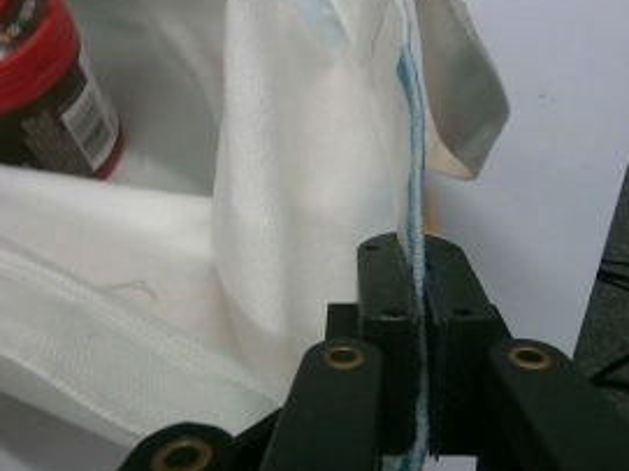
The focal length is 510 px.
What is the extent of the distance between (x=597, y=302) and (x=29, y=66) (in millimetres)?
971

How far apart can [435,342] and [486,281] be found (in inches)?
5.90

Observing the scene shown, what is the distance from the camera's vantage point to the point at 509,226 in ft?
0.754

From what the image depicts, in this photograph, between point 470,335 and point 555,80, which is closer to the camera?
point 470,335

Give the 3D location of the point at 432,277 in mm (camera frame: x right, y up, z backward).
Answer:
(21, -8, -89)

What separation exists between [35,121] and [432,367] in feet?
0.544

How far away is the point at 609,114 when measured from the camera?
0.866 ft

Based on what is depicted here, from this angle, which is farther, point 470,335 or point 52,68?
point 52,68

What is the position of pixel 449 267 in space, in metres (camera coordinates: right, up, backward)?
(0.025, -0.006, -0.090)

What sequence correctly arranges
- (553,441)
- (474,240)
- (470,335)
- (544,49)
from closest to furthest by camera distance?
1. (553,441)
2. (470,335)
3. (474,240)
4. (544,49)

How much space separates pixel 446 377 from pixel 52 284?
0.388 feet

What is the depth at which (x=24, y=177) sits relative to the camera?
0.189 meters

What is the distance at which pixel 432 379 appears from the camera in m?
0.079

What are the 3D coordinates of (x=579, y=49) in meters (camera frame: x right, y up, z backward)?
(0.157, 0.110, -0.285)

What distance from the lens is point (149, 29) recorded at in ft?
0.865

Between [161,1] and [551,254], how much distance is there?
22.2cm

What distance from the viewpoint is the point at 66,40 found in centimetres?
17.9

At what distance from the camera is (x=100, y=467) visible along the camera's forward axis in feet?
0.577

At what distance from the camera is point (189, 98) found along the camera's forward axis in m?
0.253

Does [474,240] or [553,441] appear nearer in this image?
[553,441]

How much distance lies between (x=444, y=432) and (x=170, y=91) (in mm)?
222

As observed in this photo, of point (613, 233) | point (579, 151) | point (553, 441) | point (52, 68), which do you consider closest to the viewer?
point (553, 441)

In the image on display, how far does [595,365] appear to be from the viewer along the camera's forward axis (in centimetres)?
84.7
